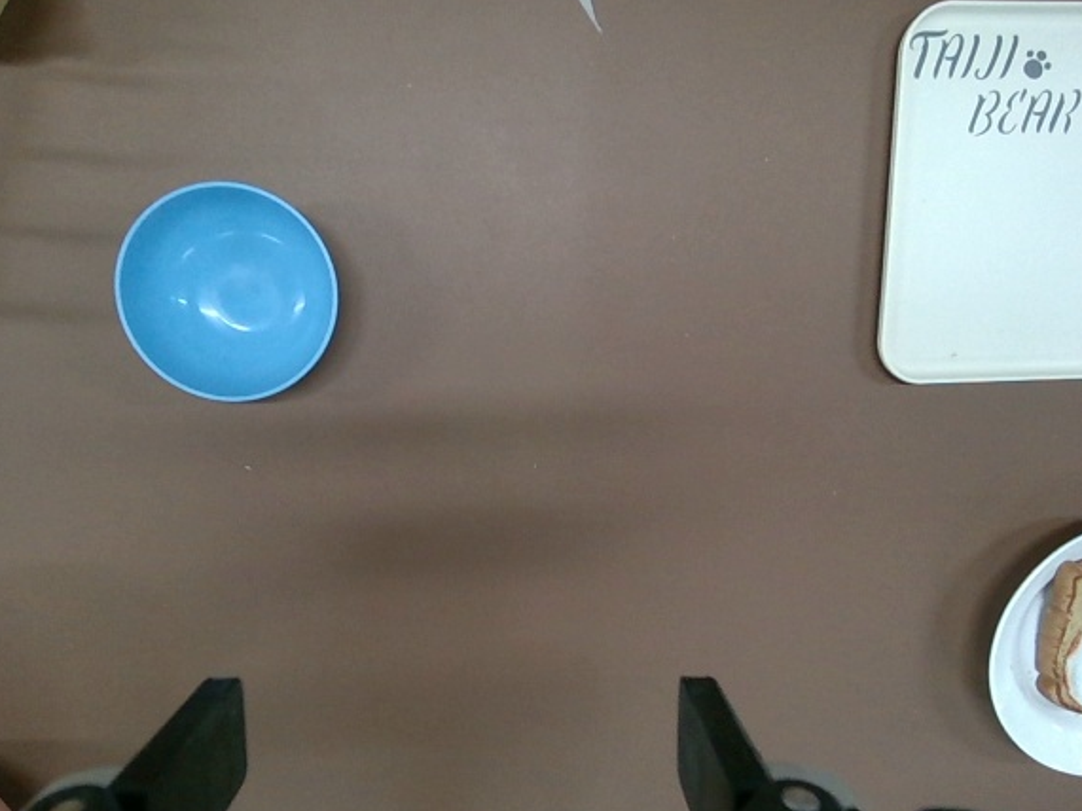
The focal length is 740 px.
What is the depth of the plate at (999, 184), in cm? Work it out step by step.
Real size ≈ 26.4 cm
Edge pixels: (994, 2), (994, 379)
Apparent size = 379 - 2 = 377 px
Depth = focal length · real size / apparent size = 740 · 26.4 / 377 = 51.8 cm
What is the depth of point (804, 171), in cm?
51.4
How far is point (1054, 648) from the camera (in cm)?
56.9
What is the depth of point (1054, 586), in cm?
56.2
